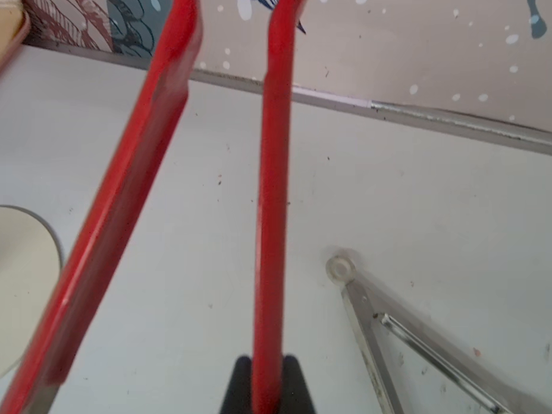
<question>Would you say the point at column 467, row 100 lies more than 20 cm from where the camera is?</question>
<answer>Yes.</answer>
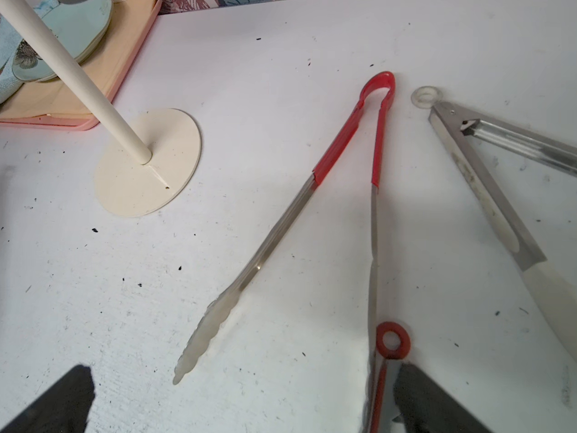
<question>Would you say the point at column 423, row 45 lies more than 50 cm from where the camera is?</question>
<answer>No.</answer>
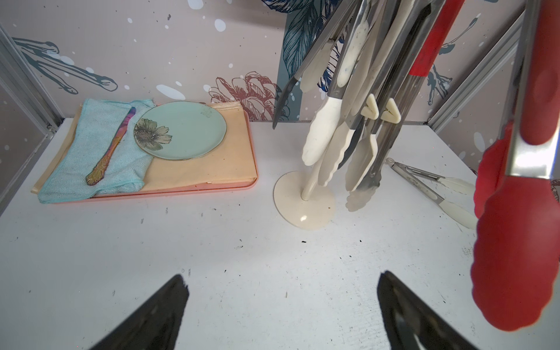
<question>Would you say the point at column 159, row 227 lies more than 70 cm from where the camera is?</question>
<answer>No.</answer>
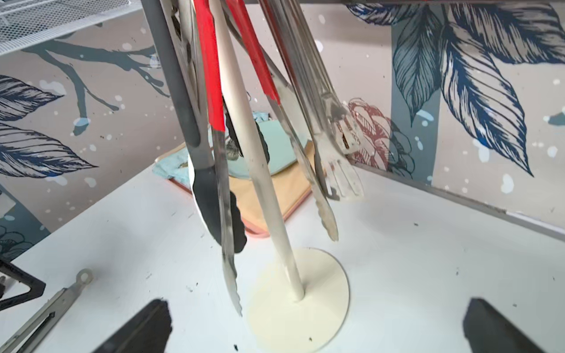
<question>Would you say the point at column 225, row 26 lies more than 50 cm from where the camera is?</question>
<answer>No.</answer>
